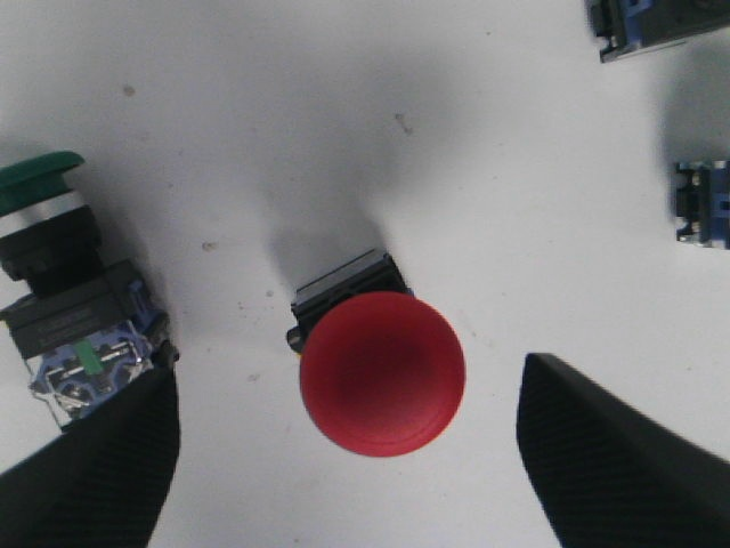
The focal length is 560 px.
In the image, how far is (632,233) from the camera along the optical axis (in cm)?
21.7

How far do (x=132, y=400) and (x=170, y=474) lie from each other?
2.0 centimetres

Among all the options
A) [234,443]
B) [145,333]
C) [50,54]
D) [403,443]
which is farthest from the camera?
[234,443]

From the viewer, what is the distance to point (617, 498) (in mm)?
79

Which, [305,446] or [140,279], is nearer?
[140,279]

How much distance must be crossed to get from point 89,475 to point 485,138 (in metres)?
0.171

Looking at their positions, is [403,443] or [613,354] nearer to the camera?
[403,443]

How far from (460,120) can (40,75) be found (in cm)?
14.7

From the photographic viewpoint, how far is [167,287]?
0.667ft

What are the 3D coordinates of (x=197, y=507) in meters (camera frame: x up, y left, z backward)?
(-0.099, 0.064, -0.215)

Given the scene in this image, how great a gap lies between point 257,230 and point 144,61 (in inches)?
2.74

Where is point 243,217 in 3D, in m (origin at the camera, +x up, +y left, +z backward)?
(0.011, 0.045, -0.204)

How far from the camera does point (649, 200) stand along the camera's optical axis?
0.711ft

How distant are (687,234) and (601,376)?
63 mm

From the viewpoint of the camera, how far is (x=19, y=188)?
0.531ft

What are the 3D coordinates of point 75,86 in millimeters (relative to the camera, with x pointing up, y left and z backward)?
(56, 100, -194)

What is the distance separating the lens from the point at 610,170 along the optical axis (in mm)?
214

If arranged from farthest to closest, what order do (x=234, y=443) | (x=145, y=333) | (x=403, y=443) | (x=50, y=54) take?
(x=234, y=443)
(x=50, y=54)
(x=145, y=333)
(x=403, y=443)

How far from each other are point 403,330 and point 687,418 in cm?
16.6

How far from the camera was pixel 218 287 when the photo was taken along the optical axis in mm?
206

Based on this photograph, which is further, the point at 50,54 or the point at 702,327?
the point at 702,327

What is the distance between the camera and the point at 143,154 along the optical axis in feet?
0.650

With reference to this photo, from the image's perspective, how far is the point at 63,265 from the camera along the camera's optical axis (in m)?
0.167
